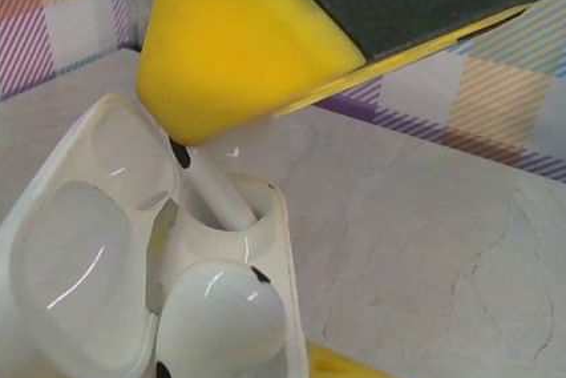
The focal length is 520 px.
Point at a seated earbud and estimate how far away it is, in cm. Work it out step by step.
Pixel: (221, 328)
Opposite edges: (158, 329), (279, 350)
Apparent size = sqrt((279 - 158)**2 + (350 - 329)**2) = 123 px
Real size ~ 1.4 cm
Distance = focal length * real size / apparent size = 520 * 1.4 / 123 = 5.9 cm
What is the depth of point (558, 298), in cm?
38.7
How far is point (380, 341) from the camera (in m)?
0.350
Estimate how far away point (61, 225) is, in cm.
6.1
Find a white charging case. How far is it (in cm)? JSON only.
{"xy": [64, 321], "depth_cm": 5.2}
